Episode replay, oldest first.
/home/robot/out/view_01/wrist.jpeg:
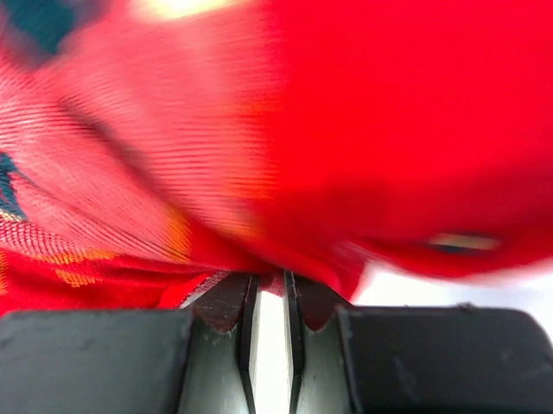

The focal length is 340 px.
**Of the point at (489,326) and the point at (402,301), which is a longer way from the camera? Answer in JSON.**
{"value": "point at (402,301)"}

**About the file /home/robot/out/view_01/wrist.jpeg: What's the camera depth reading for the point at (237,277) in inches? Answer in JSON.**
{"value_in": 4.1}

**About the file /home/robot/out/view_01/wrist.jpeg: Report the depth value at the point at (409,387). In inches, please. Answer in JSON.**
{"value_in": 1.1}

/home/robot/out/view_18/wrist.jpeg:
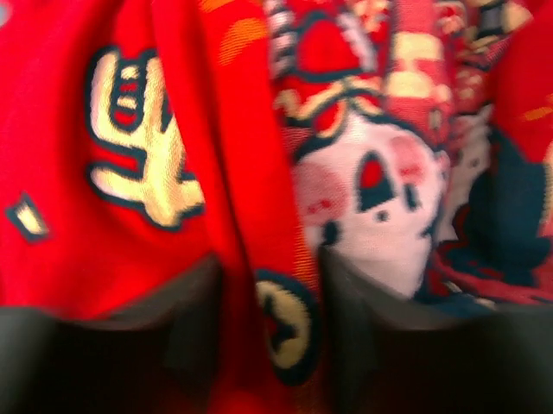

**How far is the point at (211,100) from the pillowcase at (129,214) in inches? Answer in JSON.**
{"value_in": 2.4}

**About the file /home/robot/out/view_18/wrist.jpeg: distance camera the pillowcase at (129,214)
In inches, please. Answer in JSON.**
{"value_in": 5.7}

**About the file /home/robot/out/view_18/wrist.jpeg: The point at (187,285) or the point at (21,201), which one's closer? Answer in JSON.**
{"value": "point at (187,285)"}

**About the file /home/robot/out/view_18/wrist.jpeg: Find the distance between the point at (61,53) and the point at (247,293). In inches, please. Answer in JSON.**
{"value_in": 5.0}

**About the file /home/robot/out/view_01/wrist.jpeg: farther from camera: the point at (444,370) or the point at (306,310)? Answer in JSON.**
{"value": "point at (306,310)"}

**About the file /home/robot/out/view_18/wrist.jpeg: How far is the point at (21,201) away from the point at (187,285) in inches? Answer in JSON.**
{"value_in": 3.8}

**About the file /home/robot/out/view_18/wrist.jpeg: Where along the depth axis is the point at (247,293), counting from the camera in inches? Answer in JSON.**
{"value_in": 4.7}

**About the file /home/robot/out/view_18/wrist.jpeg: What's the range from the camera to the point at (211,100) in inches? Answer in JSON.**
{"value_in": 4.8}

